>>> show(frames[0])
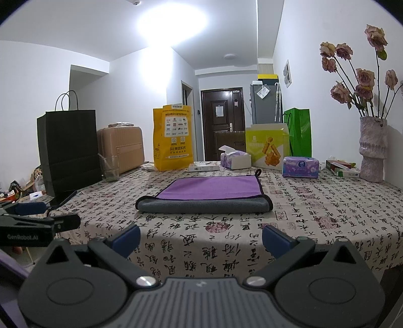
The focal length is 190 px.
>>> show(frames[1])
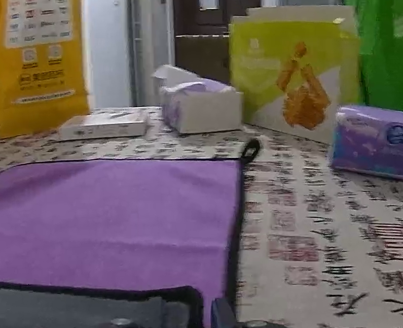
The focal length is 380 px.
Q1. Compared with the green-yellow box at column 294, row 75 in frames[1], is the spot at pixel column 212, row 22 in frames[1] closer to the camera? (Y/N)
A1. N

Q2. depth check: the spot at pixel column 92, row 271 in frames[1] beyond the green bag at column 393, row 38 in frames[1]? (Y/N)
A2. N

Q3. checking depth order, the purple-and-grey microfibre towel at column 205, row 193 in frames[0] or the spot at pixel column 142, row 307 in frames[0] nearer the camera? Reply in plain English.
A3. Going with the spot at pixel column 142, row 307 in frames[0].

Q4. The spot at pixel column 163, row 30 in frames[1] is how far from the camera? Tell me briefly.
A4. About 4513 millimeters from the camera.

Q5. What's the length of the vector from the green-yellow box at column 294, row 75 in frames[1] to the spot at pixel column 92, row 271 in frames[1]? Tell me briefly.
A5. Roughly 403 millimeters.

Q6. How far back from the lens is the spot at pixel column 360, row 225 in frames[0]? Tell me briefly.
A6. Approximately 251 millimeters.

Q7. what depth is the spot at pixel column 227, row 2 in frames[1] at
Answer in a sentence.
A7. It's about 4509 millimeters away.

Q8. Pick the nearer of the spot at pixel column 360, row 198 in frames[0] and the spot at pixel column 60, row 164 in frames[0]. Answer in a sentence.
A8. The spot at pixel column 360, row 198 in frames[0] is the nearer one.

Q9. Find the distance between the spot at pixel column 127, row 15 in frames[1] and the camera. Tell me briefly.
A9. Looks like 3445 millimeters.

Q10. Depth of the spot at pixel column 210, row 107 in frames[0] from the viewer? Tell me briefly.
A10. Estimated at 4888 millimeters.

